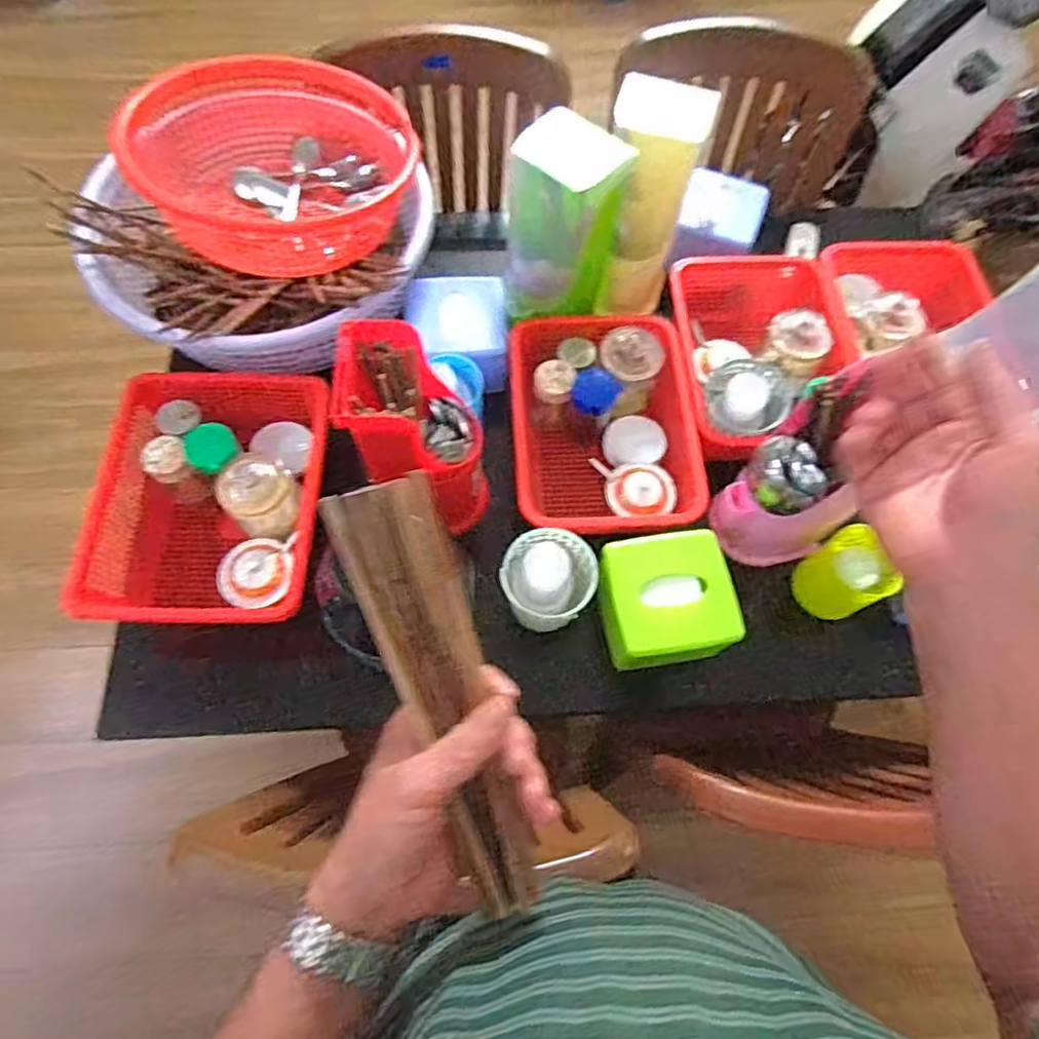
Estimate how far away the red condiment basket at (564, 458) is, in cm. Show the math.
Endpoints: (608, 316), (608, 535)
Real span ≈ 28.6 cm
Span in the image = 535 - 316 = 219 px
Focal length ≈ 640 px
Distance from the camera = focal length × real span / span in the image = 640 × 28.6 / 219 = 83.6 cm
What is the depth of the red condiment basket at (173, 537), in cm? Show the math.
Endpoints: (89, 497), (319, 497)
Real span ≈ 28.0 cm
Span in the image = 319 - 89 = 230 px
Distance from the camera = focal length × real span / span in the image = 640 × 28.0 / 230 = 77.9 cm
